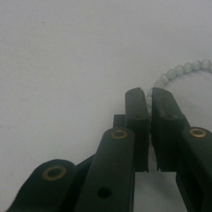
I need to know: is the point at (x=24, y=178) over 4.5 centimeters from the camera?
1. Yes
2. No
1

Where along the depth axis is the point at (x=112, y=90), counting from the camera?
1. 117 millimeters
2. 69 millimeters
1

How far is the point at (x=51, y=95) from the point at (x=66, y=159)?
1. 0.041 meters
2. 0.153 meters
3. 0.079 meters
1

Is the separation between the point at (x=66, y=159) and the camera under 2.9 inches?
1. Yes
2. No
2

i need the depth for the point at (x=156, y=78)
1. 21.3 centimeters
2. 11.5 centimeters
2

